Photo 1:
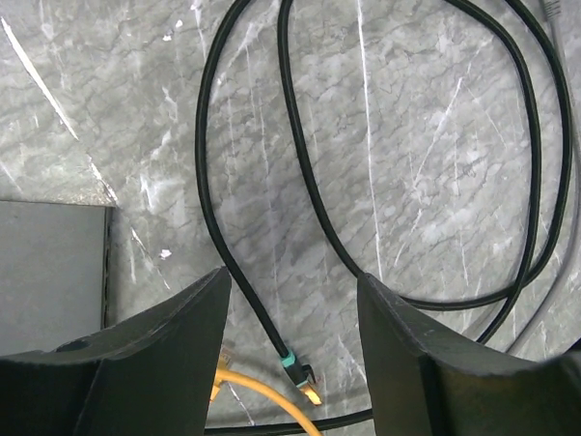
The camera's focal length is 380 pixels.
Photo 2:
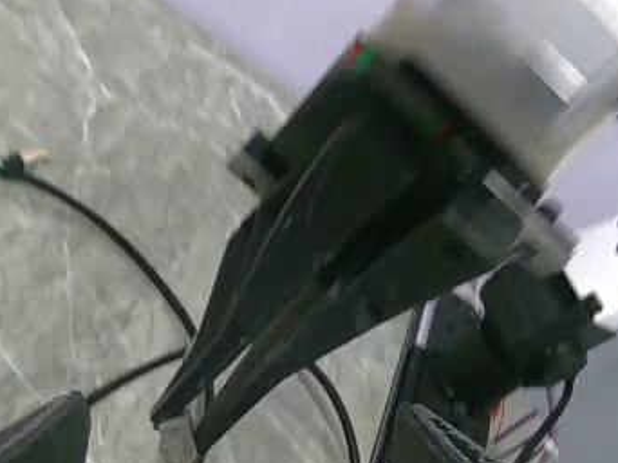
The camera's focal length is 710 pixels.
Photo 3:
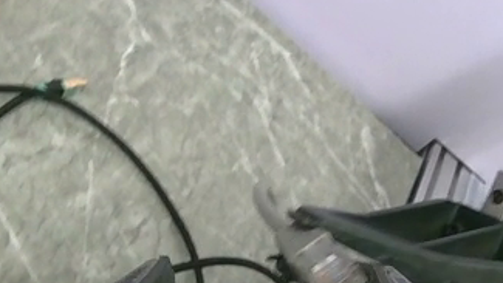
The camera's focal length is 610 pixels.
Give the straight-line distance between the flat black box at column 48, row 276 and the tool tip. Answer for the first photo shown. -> 118 mm
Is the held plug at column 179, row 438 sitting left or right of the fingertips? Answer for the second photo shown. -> Left
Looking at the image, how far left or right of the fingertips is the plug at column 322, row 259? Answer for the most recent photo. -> 14 mm to the right
